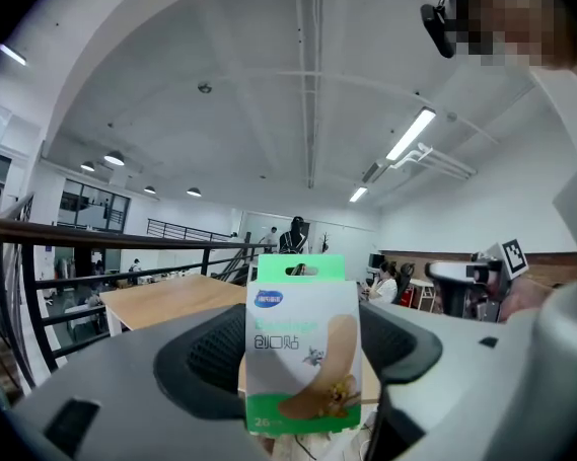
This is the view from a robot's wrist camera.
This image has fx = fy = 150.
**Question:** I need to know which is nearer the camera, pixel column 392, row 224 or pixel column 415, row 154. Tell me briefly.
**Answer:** Going with pixel column 415, row 154.

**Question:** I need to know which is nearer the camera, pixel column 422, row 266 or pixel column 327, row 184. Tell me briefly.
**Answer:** Going with pixel column 422, row 266.

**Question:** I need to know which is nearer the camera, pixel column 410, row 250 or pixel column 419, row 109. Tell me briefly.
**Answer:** Going with pixel column 419, row 109.

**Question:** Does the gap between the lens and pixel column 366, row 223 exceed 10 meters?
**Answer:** no

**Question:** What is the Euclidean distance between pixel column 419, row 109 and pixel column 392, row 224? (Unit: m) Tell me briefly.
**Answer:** About 3.71 meters apart.

